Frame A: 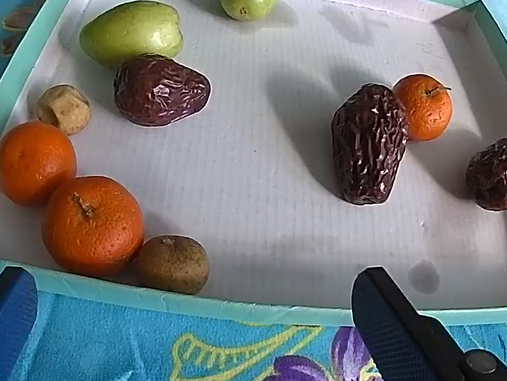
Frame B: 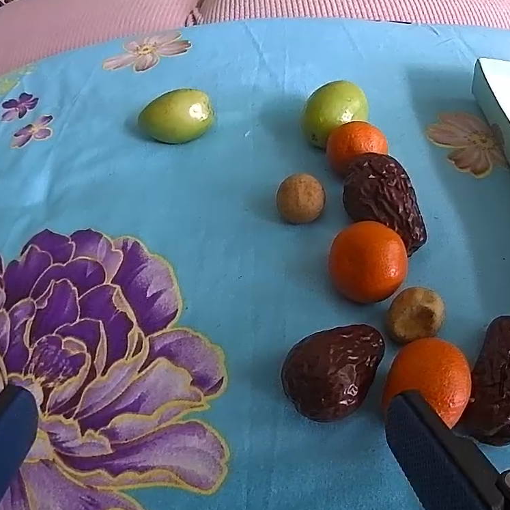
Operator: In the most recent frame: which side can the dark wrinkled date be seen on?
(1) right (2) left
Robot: 1
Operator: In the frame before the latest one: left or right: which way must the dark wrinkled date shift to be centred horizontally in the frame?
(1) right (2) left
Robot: 1
